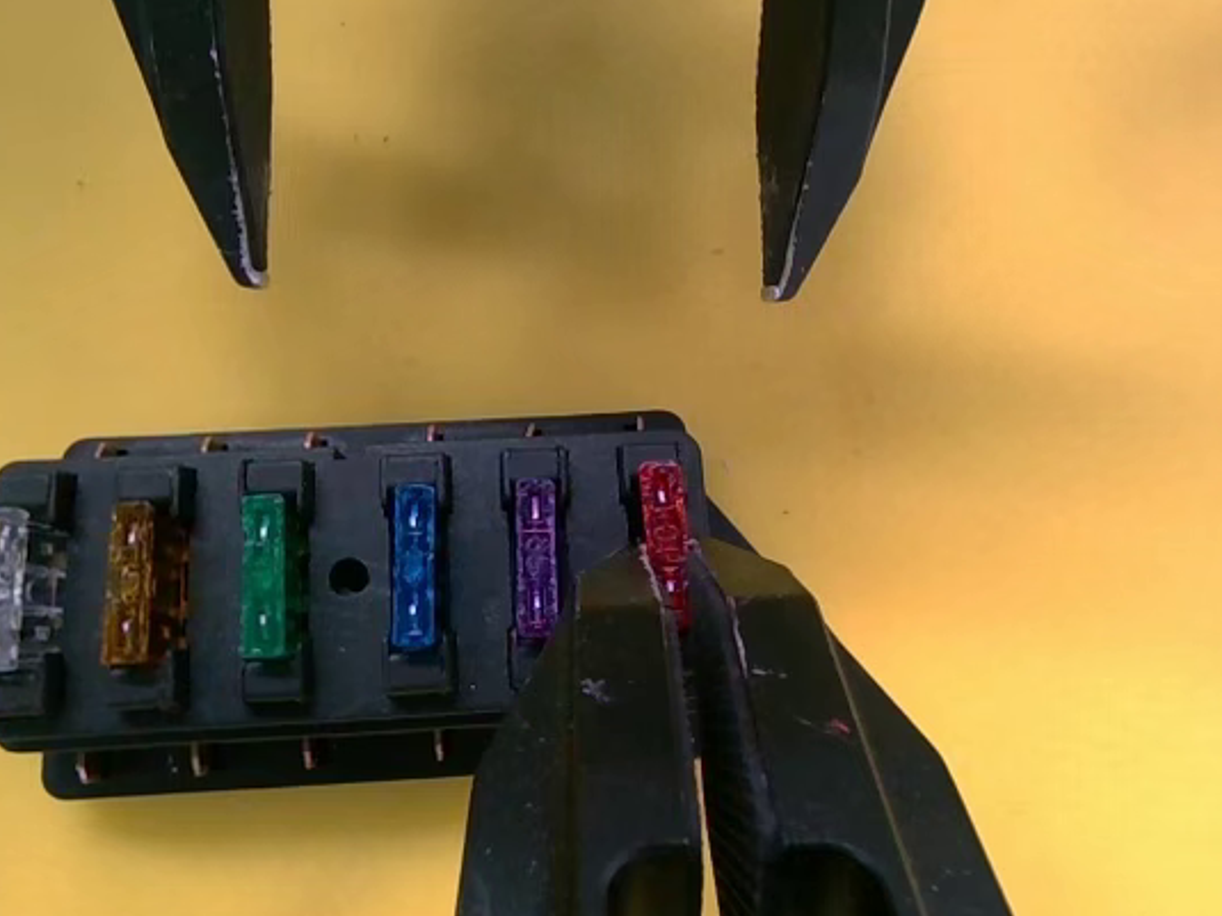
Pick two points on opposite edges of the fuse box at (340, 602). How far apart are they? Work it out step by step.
Physical size ≈ 4.9 cm
Edge pixels: (332, 427), (349, 779)
Apparent size = sqrt((349 - 332)^2 + (779 - 427)^2) = 352 px
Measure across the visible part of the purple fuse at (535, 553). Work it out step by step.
Physical size ≈ 2.1 cm
Edge pixels: (534, 478), (538, 640)
Apparent size = sqrt((538 - 534)^2 + (640 - 478)^2) = 162 px
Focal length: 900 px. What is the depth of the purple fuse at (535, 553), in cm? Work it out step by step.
Distance from the camera = focal length * physical size / apparent size = 900 * 2.1 / 162 = 11.7 cm
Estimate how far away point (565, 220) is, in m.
0.16
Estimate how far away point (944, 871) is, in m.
0.06
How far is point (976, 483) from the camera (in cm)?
14.8
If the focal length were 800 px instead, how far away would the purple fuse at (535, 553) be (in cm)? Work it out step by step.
Distance from the camera = focal length * physical size / apparent size = 800 * 2.1 / 162 = 10.4 cm
